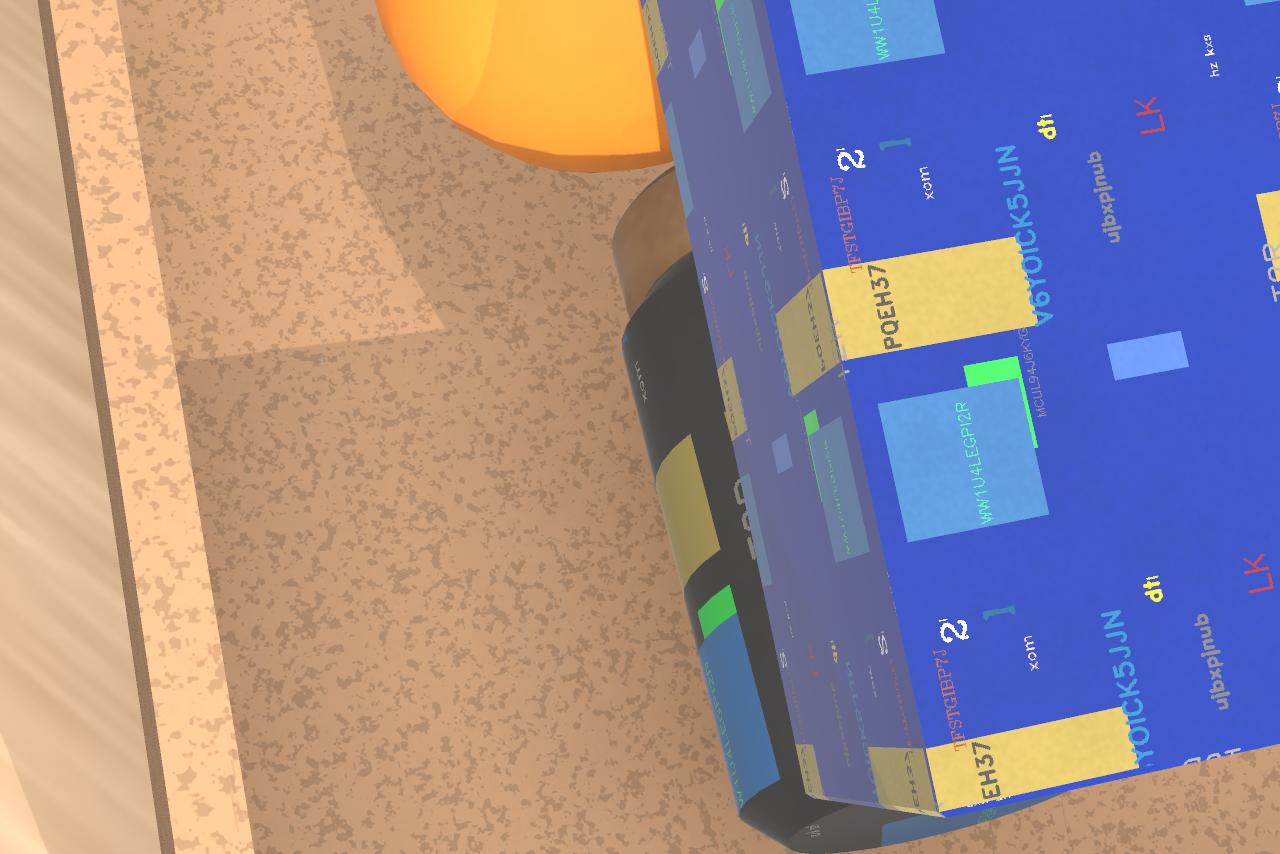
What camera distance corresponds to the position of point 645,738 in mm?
340

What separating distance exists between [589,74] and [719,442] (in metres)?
0.057

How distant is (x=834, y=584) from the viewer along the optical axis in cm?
23.8

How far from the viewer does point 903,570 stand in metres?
0.215

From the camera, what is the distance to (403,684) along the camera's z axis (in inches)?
13.22

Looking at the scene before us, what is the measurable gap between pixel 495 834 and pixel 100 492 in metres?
0.086

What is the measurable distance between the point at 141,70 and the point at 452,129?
56 mm

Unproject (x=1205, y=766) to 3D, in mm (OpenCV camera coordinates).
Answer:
(97, 58, 356)

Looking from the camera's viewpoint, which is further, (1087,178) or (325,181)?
(325,181)

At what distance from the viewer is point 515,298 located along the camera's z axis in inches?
14.52

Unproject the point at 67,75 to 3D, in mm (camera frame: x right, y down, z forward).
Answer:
(-65, -40, 237)

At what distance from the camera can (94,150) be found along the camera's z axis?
0.766 ft

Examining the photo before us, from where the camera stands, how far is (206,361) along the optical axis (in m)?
0.353

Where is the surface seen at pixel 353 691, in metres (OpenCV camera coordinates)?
(-0.046, 0.042, 0.334)

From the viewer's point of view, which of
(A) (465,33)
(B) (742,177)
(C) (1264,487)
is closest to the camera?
(C) (1264,487)

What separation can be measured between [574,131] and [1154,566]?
12.7cm

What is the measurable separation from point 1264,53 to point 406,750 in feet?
0.570

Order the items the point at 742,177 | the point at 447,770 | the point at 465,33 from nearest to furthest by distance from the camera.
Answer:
1. the point at 742,177
2. the point at 465,33
3. the point at 447,770

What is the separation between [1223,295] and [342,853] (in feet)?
0.549

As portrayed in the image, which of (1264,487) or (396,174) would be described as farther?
(396,174)

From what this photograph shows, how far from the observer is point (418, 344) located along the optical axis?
36.1cm

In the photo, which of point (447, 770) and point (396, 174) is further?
point (396, 174)

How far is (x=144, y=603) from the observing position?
0.213 metres
